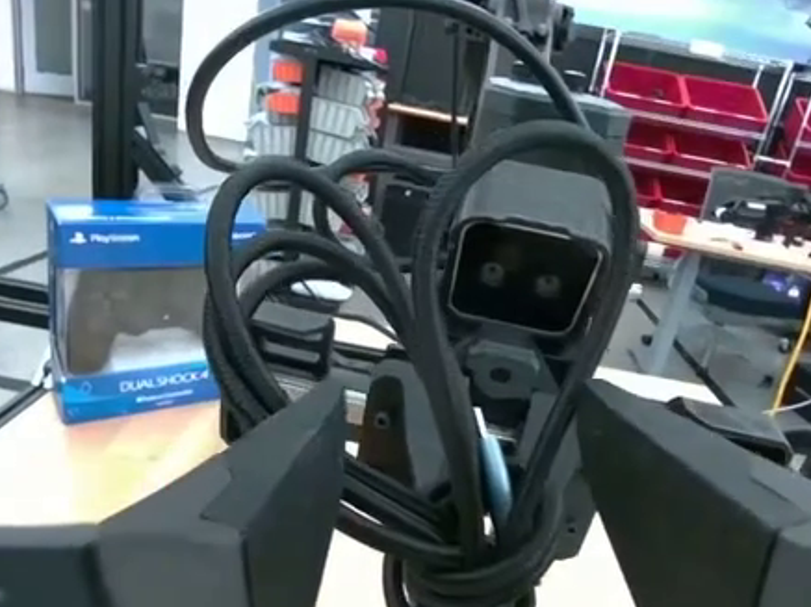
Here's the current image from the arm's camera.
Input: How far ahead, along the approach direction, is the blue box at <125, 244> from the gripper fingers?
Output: 36.6 centimetres or so.
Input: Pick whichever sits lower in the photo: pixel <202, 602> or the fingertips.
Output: In the photo, pixel <202, 602> appears lower than the fingertips.
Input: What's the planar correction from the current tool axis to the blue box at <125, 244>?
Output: Move 23.1 centimetres left and 7.0 centimetres down.
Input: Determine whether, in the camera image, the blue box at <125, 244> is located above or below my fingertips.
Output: The blue box at <125, 244> appears above the fingertips in the camera image.
